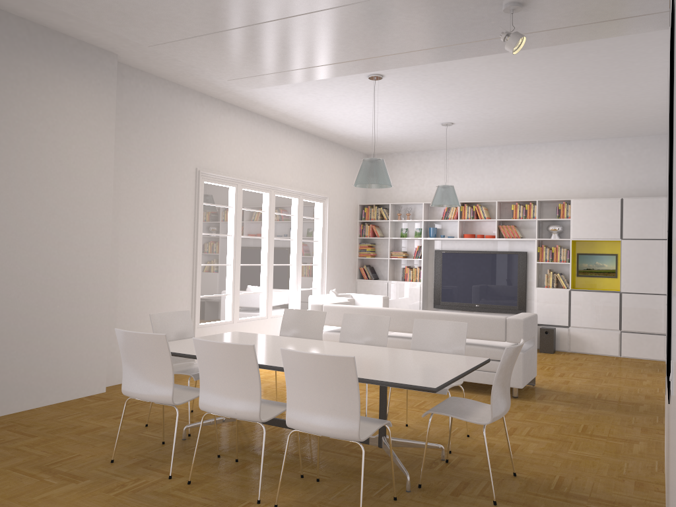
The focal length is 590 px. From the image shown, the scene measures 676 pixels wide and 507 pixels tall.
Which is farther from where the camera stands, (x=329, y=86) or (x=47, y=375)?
(x=329, y=86)

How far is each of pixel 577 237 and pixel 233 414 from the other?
7.50 m

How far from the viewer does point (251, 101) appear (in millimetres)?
7838

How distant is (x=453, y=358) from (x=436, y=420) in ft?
3.89

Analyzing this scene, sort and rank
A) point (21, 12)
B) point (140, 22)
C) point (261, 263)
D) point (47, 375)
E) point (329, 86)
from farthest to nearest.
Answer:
point (261, 263) → point (329, 86) → point (47, 375) → point (21, 12) → point (140, 22)

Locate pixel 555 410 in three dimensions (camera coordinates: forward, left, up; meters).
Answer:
(5.74, -2.13, -1.66)

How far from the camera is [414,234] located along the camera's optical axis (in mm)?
11068

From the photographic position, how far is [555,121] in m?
8.51

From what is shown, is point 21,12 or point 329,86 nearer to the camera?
point 21,12

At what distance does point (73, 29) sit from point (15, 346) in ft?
9.63

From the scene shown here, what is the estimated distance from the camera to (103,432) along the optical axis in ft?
15.4

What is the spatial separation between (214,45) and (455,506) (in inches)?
165

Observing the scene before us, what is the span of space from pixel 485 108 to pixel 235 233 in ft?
12.5

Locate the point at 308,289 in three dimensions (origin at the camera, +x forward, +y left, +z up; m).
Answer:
(9.88, 0.50, -0.81)

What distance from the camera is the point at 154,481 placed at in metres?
3.70

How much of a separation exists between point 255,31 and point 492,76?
2890 mm

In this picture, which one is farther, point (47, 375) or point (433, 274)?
point (433, 274)

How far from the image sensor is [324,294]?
10.2 metres

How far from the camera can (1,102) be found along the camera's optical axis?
5.04m

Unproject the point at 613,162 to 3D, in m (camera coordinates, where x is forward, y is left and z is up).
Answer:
(9.57, -4.51, 1.29)

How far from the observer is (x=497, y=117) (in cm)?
837

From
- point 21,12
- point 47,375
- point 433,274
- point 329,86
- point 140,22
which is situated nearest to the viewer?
point 140,22

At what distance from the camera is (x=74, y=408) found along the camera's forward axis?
5.35 m
